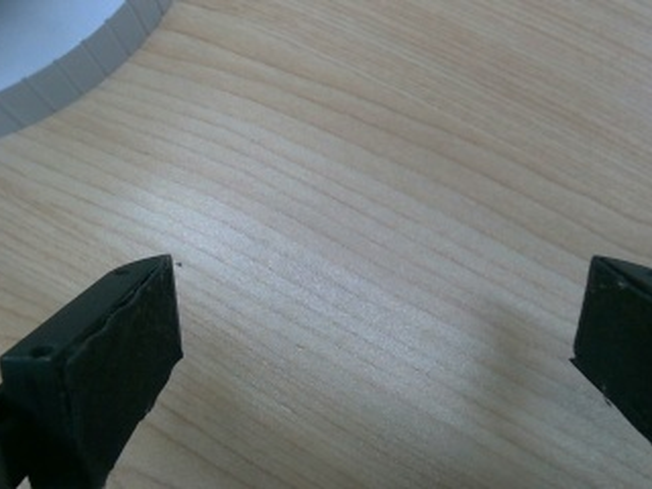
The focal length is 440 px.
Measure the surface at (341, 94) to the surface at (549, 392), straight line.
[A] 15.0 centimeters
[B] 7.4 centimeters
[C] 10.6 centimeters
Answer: C
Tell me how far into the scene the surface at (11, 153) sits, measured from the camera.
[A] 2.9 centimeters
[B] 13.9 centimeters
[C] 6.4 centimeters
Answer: B
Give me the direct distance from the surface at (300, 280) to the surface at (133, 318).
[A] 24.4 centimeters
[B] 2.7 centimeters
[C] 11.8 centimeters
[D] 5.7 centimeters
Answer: D
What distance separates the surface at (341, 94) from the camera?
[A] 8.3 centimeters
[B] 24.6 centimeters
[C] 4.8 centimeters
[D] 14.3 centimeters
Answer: D
